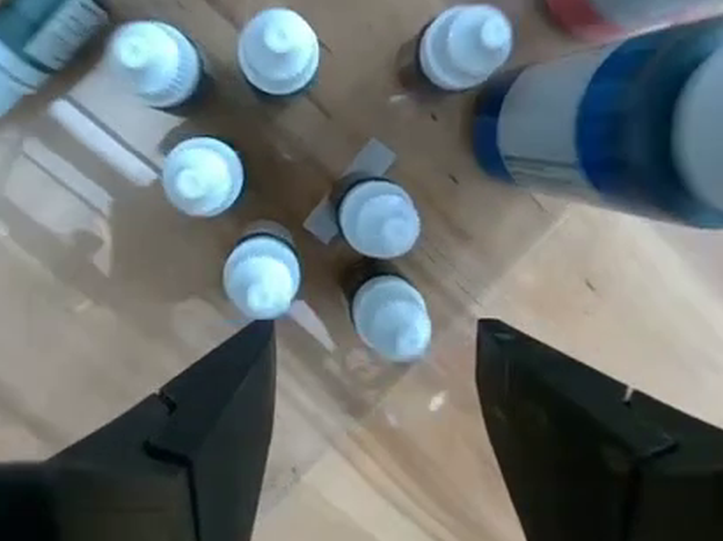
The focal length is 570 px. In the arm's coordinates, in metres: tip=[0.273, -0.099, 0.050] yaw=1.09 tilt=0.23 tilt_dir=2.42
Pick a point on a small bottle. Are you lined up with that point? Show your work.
Small bottle: pixel (261, 266)
Going straight down, the gripper lands at: (366, 309)
Offset right in the image ≈ -0.025 m
Offset up in the image ≈ 0.011 m
Image right, in the arm's axes = (cos(yaw), sin(yaw)) = (cos(1.09), sin(1.09)) = (0.462, 0.887)
Image up, in the arm's axes = (-sin(yaw), cos(yaw)) = (-0.887, 0.462)
Move = offset right × image right + offset up × image up = -0.025 × (0.462, 0.887) + 0.011 × (-0.887, 0.462) = (-0.021, -0.017) m
Target = tip + move = (0.273, -0.099) + (-0.021, -0.017) = (0.252, -0.116) m
Length of the move = √((-0.021)² + (-0.017)²) = 0.027 m
Lined up (within 0.02 m)? 0.027 ≥ 0.02, so no
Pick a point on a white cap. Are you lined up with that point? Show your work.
White cap: pixel (277, 50)
Going straight down, the gripper lands at: (366, 309)
Offset right in the image ≈ -0.020 m
Offset up in the image ≈ 0.056 m
Image right, in the arm's axes = (cos(yaw), sin(yaw)) = (cos(1.09), sin(1.09)) = (0.462, 0.887)
Image up, in the arm's axes = (-sin(yaw), cos(yaw)) = (-0.887, 0.462)
Move = offset right × image right + offset up × image up = -0.020 × (0.462, 0.887) + 0.056 × (-0.887, 0.462) = (-0.059, 0.008) m
Target = tip + move = (0.273, -0.099) + (-0.059, 0.008) = (0.214, -0.091) m
Length of the move = √((-0.059)² + 0.008²) = 0.060 m
Lined up (within 0.02 m)? 0.060 ≥ 0.02, so no
